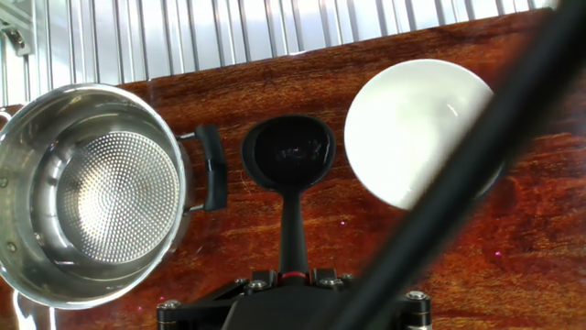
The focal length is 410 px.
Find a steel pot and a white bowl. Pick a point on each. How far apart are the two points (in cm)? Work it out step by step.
Steel pot: at (96, 181), depth: about 61.1 cm
White bowl: at (416, 108), depth: about 55.9 cm
Offset in the image plane: about 46.6 cm
Depth offset = 61.1 - 55.9 = 5.2 cm
Total distance = sqrt(offset in the image plane^2 + depth offset^2) = sqrt(46.6^2 + 5.2^2) = 46.9 cm
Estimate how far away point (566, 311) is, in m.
0.519
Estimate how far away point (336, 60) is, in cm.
59.9
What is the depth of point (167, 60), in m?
0.638
